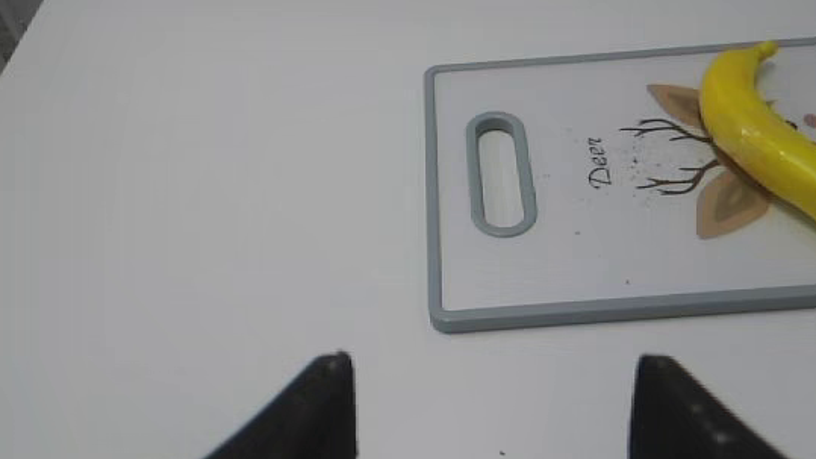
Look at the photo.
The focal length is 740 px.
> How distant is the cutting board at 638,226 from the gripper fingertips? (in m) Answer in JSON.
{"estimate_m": 0.339}
